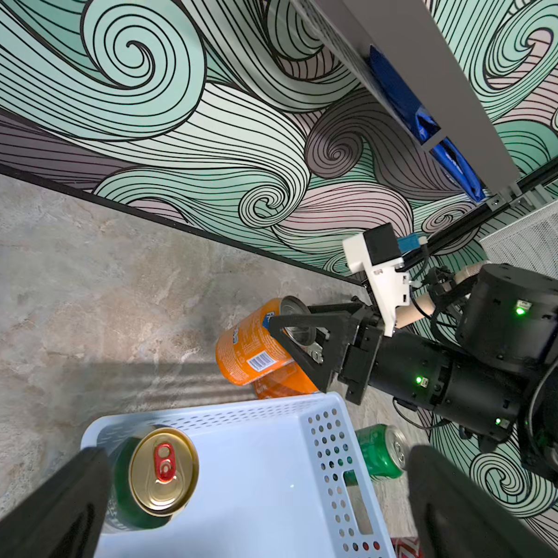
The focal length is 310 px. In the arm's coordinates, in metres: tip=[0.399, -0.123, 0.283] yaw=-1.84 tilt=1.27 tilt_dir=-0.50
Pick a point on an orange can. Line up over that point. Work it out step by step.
Orange can: pixel (252, 353)
Going straight down, the gripper lands at: (60, 536)
Error right in the image ≈ 0.121 m
Error up in the image ≈ 0.156 m
Image right, in the arm's axes = (cos(yaw), sin(yaw)) = (cos(-1.84), sin(-1.84)) = (-0.266, -0.964)
Image up, in the arm's axes = (-sin(yaw), cos(yaw)) = (0.964, -0.266)
Move = error right × image right + error up × image up = 0.121 × (-0.266, -0.964) + 0.156 × (0.964, -0.266) = (0.118, -0.158) m
New position = tip + move = (0.399, -0.123) + (0.118, -0.158) = (0.517, -0.281) m
Distance to move = √(0.118² + (-0.158)²) = 0.197 m
Lined up already (within 0.02 m)? 0.197 ≥ 0.02, so no
